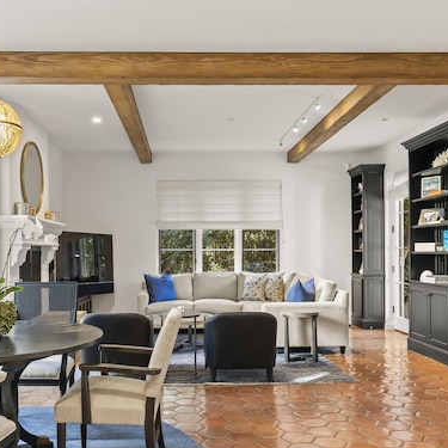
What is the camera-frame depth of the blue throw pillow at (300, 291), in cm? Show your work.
Edge pixels: (286, 294), (315, 294)
Physical size parallel to the image plane ≈ 35.2 cm
Size in the image = 315 - 286 = 29 px
Focal length ≈ 560 px
Distance from the camera = focal length × physical size / size in the image = 560 × 35.2 / 29 = 679.7 cm
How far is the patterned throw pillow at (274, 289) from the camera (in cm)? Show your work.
Edge pixels: (274, 273), (274, 302)
Physical size parallel to the image plane ≈ 40.7 cm
Size in the image = 302 - 273 = 29 px
Distance from the camera = focal length × physical size / size in the image = 560 × 40.7 / 29 = 785.9 cm
